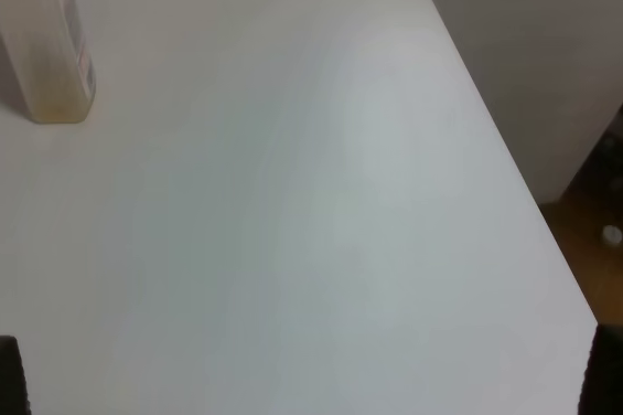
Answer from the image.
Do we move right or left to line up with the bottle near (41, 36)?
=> left
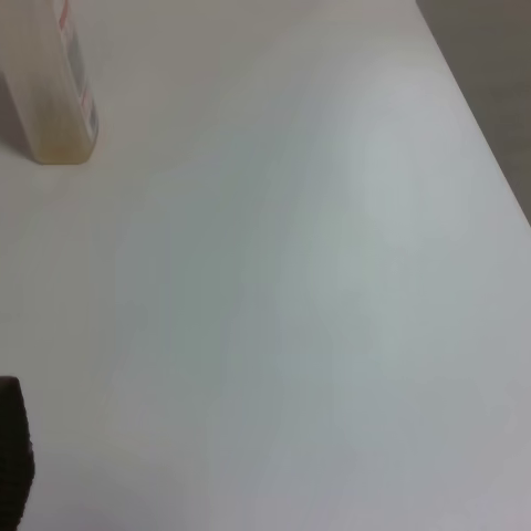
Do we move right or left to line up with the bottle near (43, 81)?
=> left
